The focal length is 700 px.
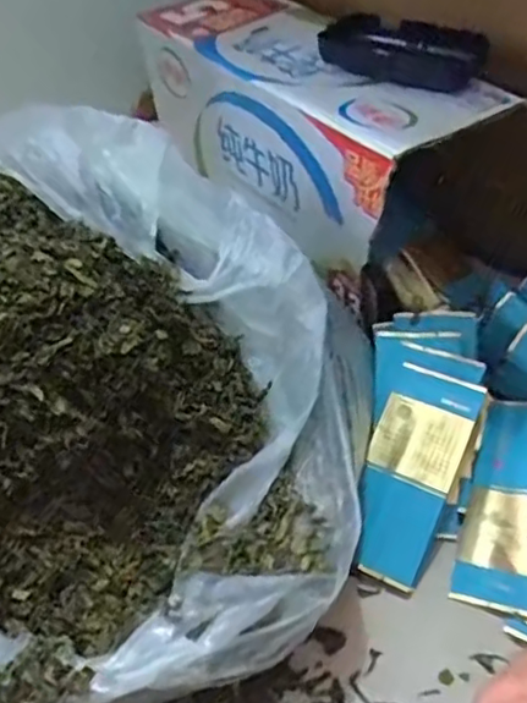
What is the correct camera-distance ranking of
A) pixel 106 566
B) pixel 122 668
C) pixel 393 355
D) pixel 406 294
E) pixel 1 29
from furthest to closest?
pixel 1 29, pixel 406 294, pixel 393 355, pixel 106 566, pixel 122 668

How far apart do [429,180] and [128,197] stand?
0.775 ft

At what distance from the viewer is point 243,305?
0.414 m

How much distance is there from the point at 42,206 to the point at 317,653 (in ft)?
1.009

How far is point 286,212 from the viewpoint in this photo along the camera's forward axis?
0.562 m

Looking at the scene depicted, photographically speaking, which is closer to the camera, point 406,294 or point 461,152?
point 461,152

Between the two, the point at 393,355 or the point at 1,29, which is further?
the point at 1,29

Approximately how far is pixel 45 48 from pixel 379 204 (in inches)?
19.50

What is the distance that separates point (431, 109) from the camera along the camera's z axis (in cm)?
44.9

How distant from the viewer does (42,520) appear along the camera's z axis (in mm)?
353

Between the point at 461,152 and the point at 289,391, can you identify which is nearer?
the point at 289,391

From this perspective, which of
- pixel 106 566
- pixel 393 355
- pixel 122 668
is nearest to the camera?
pixel 122 668

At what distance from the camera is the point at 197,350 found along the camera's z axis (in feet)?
1.291

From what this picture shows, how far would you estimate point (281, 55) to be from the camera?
52.4 cm

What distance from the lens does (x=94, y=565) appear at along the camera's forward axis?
1.185ft

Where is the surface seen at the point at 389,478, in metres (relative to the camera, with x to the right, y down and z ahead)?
(0.078, 0.079, 0.439)

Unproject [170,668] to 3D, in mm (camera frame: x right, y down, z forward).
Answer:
(-40, 137, 305)

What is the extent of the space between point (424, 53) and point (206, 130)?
0.723ft

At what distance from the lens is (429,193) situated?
1.735 ft

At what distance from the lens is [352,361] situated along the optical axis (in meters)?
0.447

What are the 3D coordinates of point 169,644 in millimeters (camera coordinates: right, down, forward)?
(-41, 128, 307)

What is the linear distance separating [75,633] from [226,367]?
0.159 meters

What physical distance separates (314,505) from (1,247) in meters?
0.210
